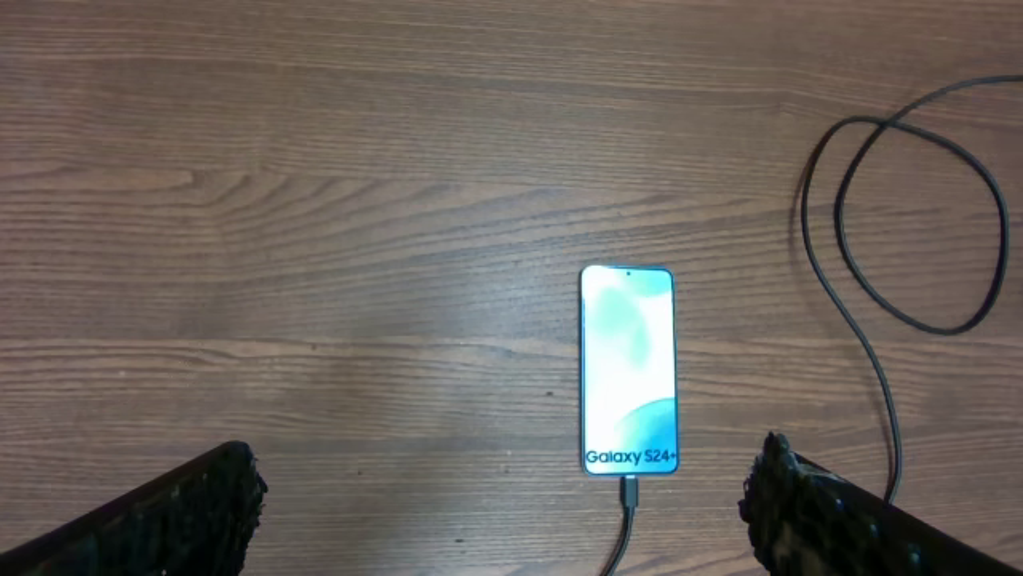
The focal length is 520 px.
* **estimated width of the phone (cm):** 7.5
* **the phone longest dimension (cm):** 15.9
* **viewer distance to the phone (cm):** 41.0
